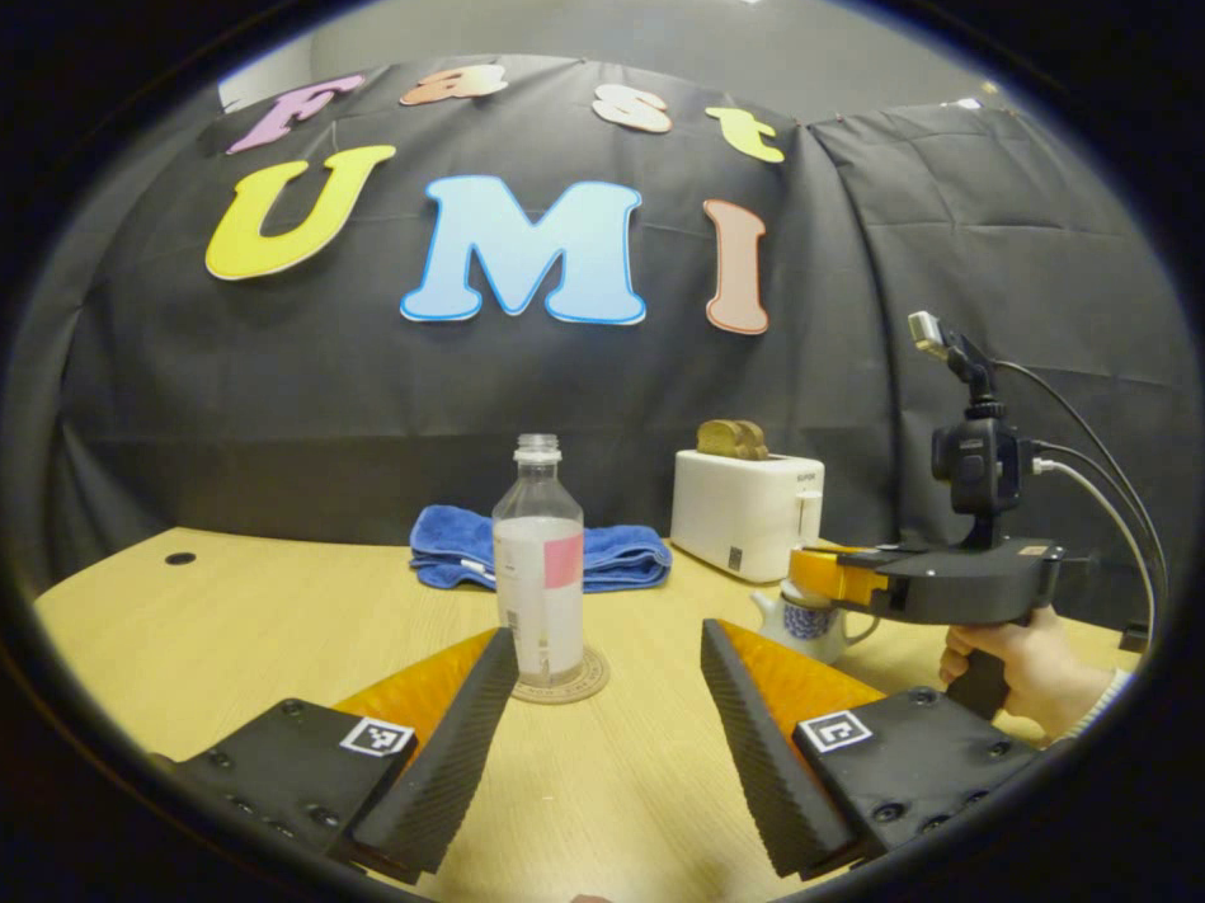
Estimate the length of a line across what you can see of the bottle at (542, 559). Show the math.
Physical size ≈ 5.7 cm
Edges: (494, 562), (581, 558)
Size in pixels = √((581 - 494)² + (562 - 558)²) = 87 px
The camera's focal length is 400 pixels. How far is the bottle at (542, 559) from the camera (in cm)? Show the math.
Depth = focal length · physical size / size in pixels = 400 · 5.7 / 87 = 26.2 cm
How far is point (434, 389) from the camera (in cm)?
53.6
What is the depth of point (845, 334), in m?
0.737
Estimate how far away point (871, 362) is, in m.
0.721
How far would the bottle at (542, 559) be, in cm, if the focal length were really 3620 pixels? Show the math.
Depth = focal length · physical size / size in pixels = 3620 · 5.7 / 87 = 237.2 cm
